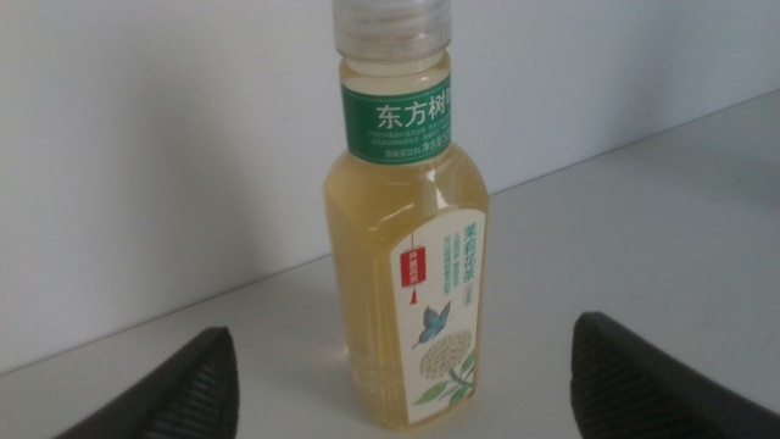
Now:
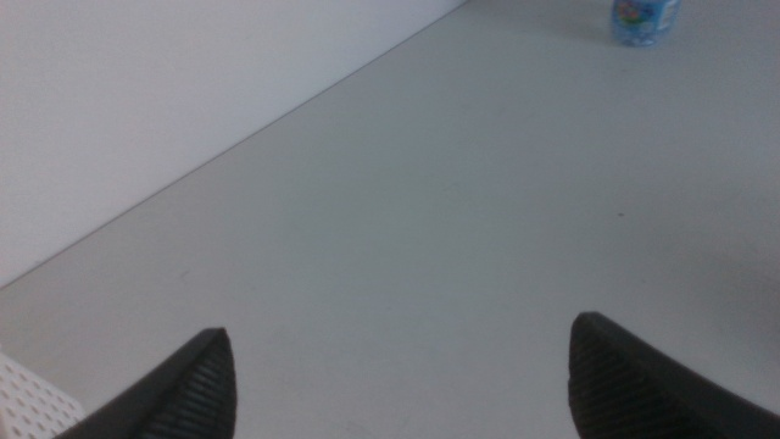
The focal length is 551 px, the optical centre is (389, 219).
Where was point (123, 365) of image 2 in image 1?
out of view
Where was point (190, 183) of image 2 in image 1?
[138, 331]
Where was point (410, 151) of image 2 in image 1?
[531, 352]
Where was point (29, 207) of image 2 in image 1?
out of view
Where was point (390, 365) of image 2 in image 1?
out of view
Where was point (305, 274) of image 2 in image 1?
out of view
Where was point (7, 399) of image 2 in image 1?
out of view
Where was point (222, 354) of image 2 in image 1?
on the gripper
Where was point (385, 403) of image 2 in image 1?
out of view
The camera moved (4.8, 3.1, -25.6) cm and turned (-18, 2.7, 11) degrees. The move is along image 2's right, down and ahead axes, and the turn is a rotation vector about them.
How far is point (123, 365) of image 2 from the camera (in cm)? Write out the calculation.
Match in image 1: out of view, so can't triangulate
Estimated depth ≈ 49.6 cm
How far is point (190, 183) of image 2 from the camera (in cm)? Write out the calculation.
Match in image 1: (138, 331)
Lens distortion: small
Corrected for the turn = (138, 331) rotated by (18, -2.7, -11) degrees = (123, 206)
Disparity in x = 123 − 190 = -67 px
Pixels from centre = 123 − 389 = -266 px
Depth = (focal length × move right − pixels from centre × move ahead) ÷ disparity = (551 × 4.8 − (-266) × (-25.6)) ÷ (-67) = (2644.8 − 6809.6) ÷ (-67) = -4164.8 ÷ (-67) = 62.2 cm
